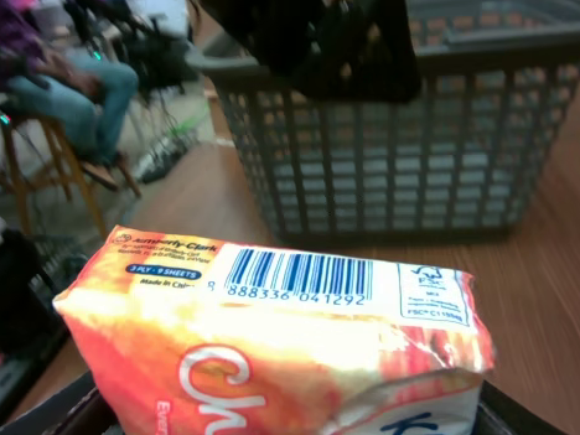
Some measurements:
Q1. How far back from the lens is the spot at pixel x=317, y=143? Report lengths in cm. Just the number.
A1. 45.3

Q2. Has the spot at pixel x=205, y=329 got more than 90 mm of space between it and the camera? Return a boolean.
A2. False

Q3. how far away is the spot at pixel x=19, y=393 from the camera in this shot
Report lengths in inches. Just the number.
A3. 16.8

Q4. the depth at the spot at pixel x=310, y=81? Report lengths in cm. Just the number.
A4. 19.6

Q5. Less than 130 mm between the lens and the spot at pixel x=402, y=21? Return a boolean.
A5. False

